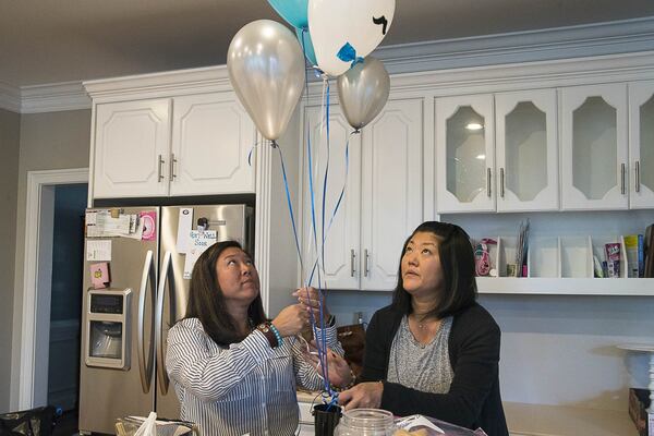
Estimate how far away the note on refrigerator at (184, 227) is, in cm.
279.1
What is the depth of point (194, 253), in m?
2.768
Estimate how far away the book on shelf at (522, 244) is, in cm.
276.6
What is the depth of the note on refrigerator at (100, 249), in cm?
294.5
